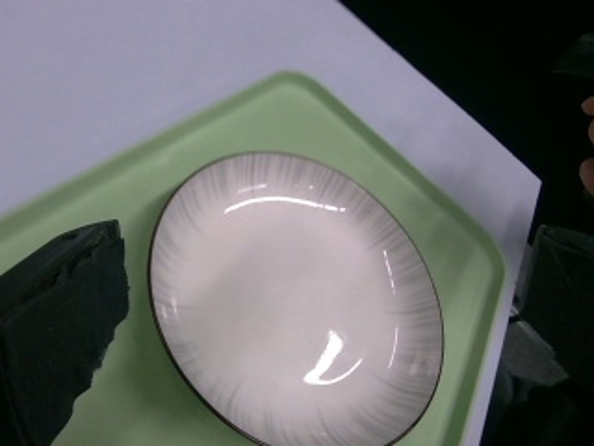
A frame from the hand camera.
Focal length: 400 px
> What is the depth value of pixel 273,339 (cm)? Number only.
22.6
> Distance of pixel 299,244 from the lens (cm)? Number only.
26.8
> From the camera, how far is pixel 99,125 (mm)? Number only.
256
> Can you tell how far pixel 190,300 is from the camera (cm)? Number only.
21.1
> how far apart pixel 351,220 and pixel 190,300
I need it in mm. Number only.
129
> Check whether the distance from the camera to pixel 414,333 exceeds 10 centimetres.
yes
